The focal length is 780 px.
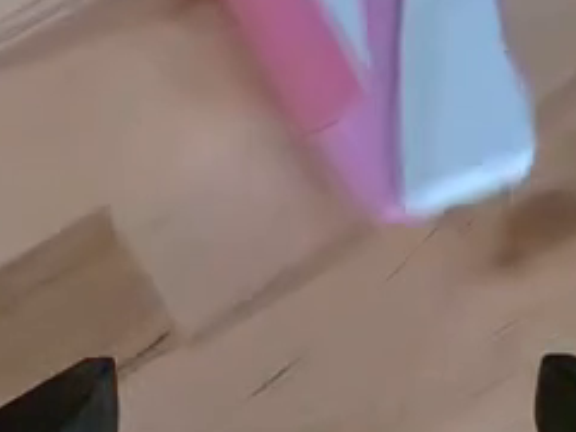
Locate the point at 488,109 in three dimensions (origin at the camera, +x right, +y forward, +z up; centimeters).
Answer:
(4.5, 17.8, 2.4)

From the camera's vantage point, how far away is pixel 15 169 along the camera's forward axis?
0.184 meters

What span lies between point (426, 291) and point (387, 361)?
2.2 cm

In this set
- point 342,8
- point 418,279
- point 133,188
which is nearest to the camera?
point 342,8

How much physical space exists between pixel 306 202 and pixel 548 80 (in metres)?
0.079

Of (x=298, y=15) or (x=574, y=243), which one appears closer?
(x=298, y=15)

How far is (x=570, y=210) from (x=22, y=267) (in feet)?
0.496

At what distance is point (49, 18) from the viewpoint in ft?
0.609

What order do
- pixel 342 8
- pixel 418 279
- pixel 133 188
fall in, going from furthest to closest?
pixel 418 279
pixel 133 188
pixel 342 8

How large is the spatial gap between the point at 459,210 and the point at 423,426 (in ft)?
0.200

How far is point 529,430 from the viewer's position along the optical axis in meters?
0.224

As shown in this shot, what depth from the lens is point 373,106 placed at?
0.173 metres

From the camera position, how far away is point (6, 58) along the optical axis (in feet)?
0.601

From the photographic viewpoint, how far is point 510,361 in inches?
8.72

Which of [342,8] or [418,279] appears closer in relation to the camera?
[342,8]

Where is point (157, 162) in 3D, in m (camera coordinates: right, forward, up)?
(-0.033, 0.194, 0.013)

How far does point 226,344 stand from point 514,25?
4.65 inches

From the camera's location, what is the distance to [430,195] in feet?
0.579

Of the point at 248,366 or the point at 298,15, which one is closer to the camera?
the point at 298,15

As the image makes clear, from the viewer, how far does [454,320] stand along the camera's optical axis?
0.216 meters

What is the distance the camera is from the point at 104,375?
0.097m

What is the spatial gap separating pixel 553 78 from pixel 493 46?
0.173ft

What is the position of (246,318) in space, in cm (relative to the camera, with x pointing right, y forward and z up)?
(-1.1, 20.0, -2.7)
